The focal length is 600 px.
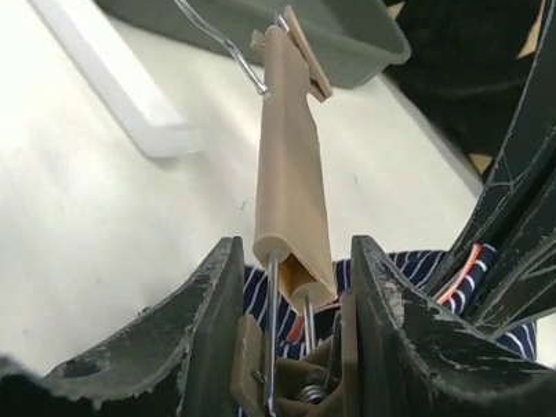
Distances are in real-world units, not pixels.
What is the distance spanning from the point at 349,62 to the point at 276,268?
1.384ft

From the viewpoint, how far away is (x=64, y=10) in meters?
0.38

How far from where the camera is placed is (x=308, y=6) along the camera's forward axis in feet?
2.17

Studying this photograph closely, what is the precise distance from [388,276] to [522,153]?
3.82 inches

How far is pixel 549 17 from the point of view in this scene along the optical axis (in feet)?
0.57

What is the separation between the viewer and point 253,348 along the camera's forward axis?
126 mm

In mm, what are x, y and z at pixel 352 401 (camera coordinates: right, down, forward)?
(15, 38, 120)

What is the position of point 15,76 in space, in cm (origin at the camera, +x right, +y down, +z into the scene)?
(-15.0, -7.6, 34.3)

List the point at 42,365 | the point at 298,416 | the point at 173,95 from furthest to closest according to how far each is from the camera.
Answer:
the point at 173,95
the point at 42,365
the point at 298,416

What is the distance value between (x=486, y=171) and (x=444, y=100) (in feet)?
0.30

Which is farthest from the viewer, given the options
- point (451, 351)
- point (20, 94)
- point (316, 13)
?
point (316, 13)

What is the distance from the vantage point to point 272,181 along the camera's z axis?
0.17m

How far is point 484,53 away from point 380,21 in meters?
0.12

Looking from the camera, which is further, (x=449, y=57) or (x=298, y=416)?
(x=449, y=57)

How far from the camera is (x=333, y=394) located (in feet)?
0.42

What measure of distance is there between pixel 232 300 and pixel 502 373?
0.160 ft

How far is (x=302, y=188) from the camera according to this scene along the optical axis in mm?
177

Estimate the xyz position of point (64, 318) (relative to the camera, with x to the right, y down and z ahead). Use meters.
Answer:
(-0.094, 0.048, 0.271)

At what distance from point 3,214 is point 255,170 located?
180 mm

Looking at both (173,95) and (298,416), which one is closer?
(298,416)

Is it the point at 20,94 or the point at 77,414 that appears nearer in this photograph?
the point at 77,414

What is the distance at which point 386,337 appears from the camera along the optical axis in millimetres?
86

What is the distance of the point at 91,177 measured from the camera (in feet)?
1.08
